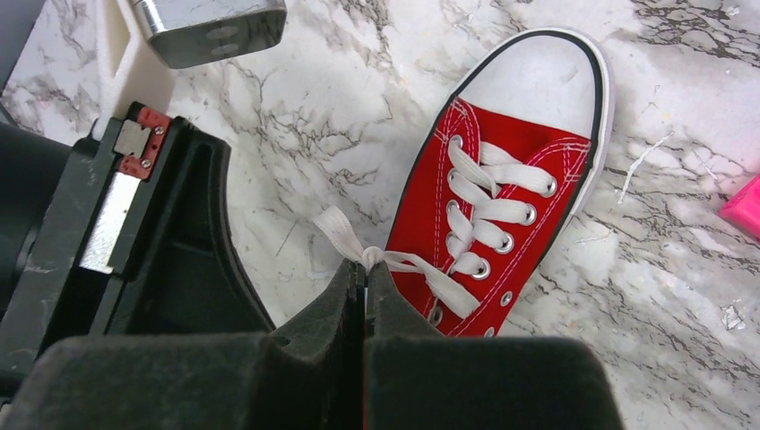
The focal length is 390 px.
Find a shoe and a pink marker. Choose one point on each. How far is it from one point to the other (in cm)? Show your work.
Shoe: pixel (510, 163), depth ≈ 18.5 cm
Pink marker: pixel (739, 210), depth ≈ 17.1 cm
Offset across the image ≈ 10.1 cm
Depth offset = 18.5 - 17.1 = 1.4 cm
Straight-line distance = √(offset across the image² + depth offset²) = √(10.1² + 1.4²) = 10.2 cm
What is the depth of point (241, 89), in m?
0.300
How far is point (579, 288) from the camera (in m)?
0.208
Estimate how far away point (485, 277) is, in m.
0.173
